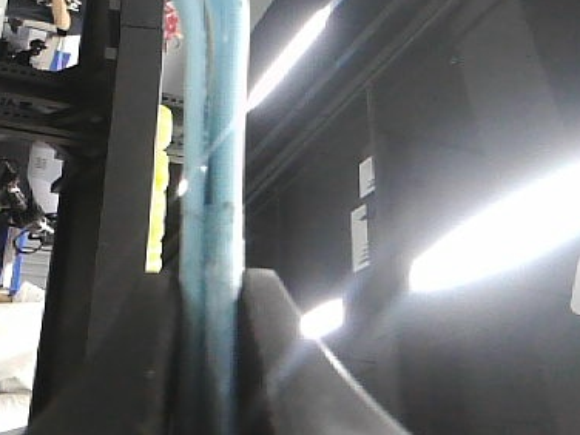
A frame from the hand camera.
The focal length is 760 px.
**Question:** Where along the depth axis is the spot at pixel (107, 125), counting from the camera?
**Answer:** 187 centimeters

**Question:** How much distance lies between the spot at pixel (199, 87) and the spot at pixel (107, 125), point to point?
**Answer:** 183 centimeters

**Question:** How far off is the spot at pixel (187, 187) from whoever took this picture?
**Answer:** 11 centimeters

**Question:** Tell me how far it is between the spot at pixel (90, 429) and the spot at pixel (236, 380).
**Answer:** 4 centimeters

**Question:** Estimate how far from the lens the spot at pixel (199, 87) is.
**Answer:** 11 centimeters

